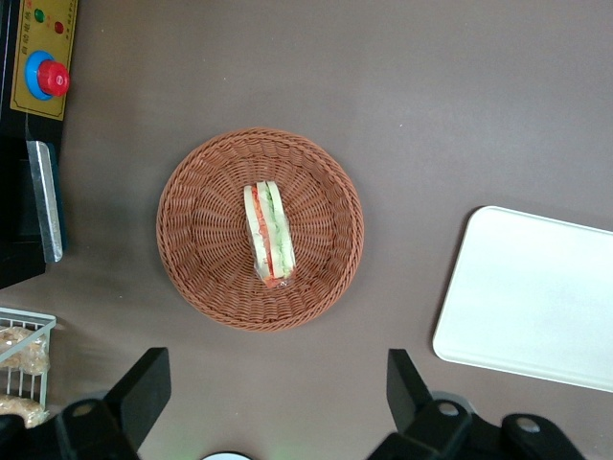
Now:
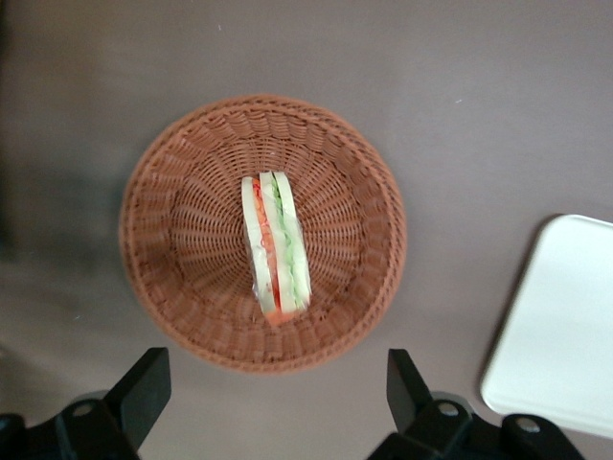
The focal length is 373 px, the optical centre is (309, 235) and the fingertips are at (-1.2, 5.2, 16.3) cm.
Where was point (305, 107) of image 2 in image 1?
[287, 135]
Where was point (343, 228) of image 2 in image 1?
[319, 221]
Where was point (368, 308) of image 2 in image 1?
[339, 279]
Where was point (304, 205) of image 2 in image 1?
[289, 205]
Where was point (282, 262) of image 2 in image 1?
[274, 244]
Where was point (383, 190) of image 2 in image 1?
[345, 192]
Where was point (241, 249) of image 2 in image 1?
[245, 239]
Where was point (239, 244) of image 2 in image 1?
[243, 236]
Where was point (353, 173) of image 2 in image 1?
[325, 181]
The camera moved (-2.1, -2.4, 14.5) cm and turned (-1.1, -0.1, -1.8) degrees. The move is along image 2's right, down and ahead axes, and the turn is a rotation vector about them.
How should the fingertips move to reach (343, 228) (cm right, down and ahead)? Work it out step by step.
In image 1: (319, 221)
Lens distortion: small
Corrected for the turn = (319, 221) rotated by (1.1, 0.1, 1.8) degrees = (320, 214)
Parallax in x = 320 − 343 = -23 px
Pixels from centre = 320 − 309 = 11 px
Depth = (focal length × move right − pixels from centre × move ahead) / parallax = (373 × (-2.1) − 11 × 14.5) / (-23) = (-783.3 − 159.5) / (-23) = -942.8 / (-23) = 41.0 cm
Right of the camera = (x − centre x) × depth / focal length = (343 − 309) × 41.0 / 373 = 3.7 cm
Down from the camera = (y − centre y) × depth / focal length = (228 − 235) × 41.0 / 373 = -0.8 cm
Offset = (right, down, depth) − fingertips = (3.7, -0.8, 41.0) − (-1.2, 5.2, 16.3) = (4.9, -6.0, 24.7) cm
Between the fingers? no
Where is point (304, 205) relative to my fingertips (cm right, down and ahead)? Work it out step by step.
In image 1: (289, 205)
Lens distortion: small, but the parallax is too slight for a reliable depth
Depth ≈ 41.0 cm
Right of the camera = (x − centre x) × depth / focal length = (304 − 309) × 41.0 / 373 = -0.5 cm
Down from the camera = (y − centre y) × depth / focal length = (205 − 235) × 41.0 / 373 = -3.3 cm
Offset = (right, down, depth) − fingertips = (-0.5, -3.3, 41.0) − (-1.2, 5.2, 16.3) = (0.7, -8.5, 24.7) cm
Between the fingers? no
